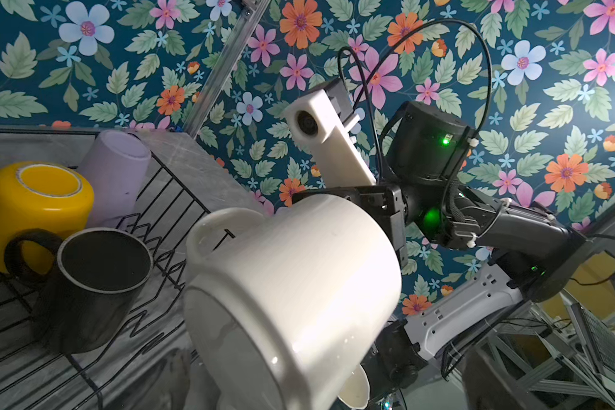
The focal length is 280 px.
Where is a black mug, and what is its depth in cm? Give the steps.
Position in the image: (95, 279)
Endpoints: (77, 232), (80, 352)
Size in the image = sqrt((80 - 77)**2 + (352 - 232)**2) = 120 px
Actual size ~ 11.8 cm
Depth = focal length * actual size / size in the image = 280 * 11.8 / 120 = 27.5 cm
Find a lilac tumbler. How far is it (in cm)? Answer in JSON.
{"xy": [115, 163], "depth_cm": 35.2}
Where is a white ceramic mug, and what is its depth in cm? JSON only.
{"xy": [291, 296], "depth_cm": 10.3}
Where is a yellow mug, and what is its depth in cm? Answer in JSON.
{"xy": [40, 194], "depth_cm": 27.6}
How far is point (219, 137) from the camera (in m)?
0.88
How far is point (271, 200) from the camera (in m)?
0.88
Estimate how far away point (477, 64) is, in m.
0.67
